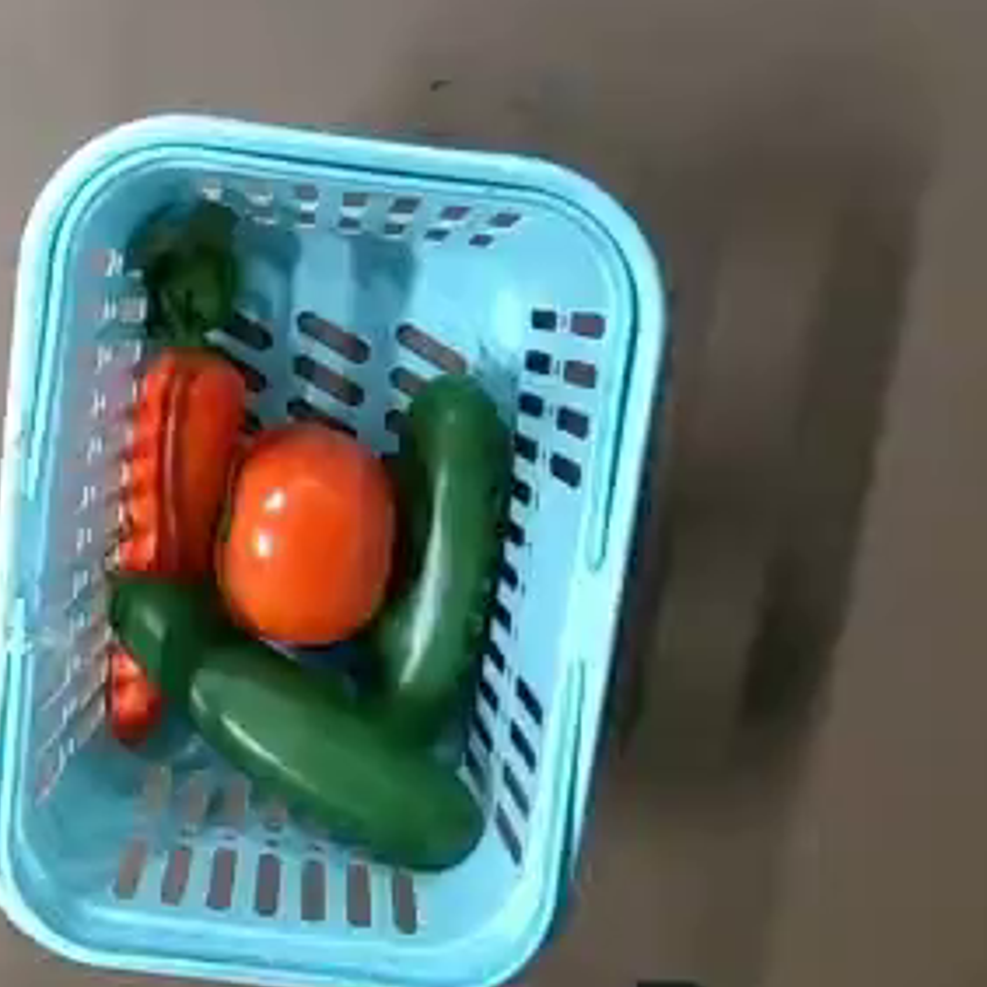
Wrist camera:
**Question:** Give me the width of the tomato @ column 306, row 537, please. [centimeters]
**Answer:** Roughly 6.6 cm.

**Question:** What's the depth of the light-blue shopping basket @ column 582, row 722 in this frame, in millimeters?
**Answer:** It's roughly 439 mm from the lens.

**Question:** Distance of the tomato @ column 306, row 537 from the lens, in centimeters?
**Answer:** 50.2 cm or so.

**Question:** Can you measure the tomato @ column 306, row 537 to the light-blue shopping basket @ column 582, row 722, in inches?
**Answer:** Best guess: 4.9 in.

